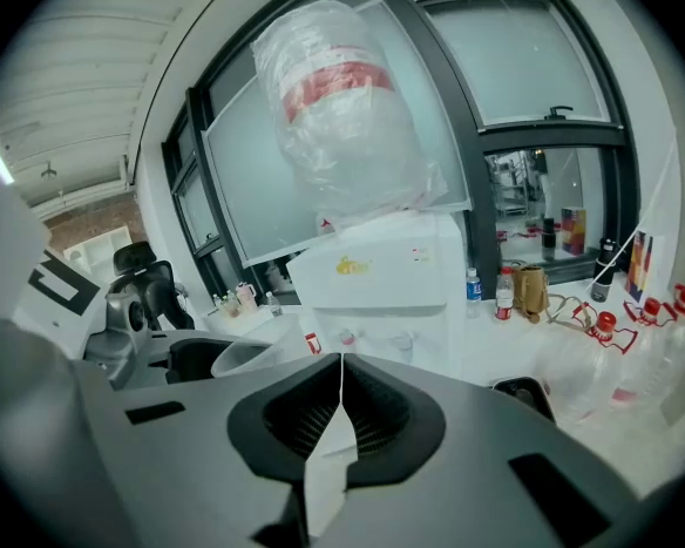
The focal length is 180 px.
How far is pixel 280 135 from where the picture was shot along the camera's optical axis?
275 mm

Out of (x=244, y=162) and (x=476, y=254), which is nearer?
(x=476, y=254)

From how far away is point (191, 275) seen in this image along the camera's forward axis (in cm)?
175.0

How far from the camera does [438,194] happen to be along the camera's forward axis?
0.267 m

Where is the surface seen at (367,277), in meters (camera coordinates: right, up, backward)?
(0.037, -0.005, -0.256)

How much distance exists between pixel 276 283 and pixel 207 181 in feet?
3.549

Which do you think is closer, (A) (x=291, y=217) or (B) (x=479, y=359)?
(B) (x=479, y=359)

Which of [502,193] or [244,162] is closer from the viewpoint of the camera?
[502,193]

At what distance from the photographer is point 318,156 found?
0.247 meters

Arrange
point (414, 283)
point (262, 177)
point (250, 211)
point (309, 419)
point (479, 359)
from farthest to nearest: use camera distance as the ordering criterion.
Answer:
point (250, 211)
point (262, 177)
point (479, 359)
point (414, 283)
point (309, 419)

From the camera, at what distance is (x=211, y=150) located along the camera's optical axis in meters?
1.121

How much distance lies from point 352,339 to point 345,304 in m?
0.076

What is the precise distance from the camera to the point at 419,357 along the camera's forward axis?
322 millimetres

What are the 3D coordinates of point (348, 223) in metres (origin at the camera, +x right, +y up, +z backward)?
(0.011, 0.091, -0.313)

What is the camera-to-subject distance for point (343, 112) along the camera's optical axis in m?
0.205

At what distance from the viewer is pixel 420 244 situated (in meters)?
0.205

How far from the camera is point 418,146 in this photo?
0.249m

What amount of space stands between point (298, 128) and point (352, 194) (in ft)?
0.479

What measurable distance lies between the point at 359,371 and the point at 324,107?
327 mm

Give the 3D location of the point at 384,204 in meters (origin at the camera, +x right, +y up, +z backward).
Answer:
(0.070, 0.118, -0.284)

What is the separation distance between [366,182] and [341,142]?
0.072 metres

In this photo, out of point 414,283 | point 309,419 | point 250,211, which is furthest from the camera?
point 250,211

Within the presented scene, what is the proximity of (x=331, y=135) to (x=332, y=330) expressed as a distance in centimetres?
36.0
